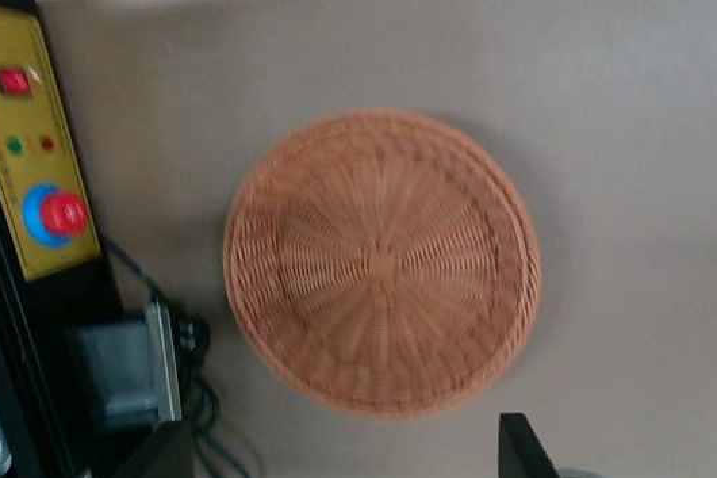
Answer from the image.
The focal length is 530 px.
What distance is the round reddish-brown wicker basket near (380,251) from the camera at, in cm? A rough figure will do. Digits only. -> 51
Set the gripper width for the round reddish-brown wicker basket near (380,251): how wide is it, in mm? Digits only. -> 286
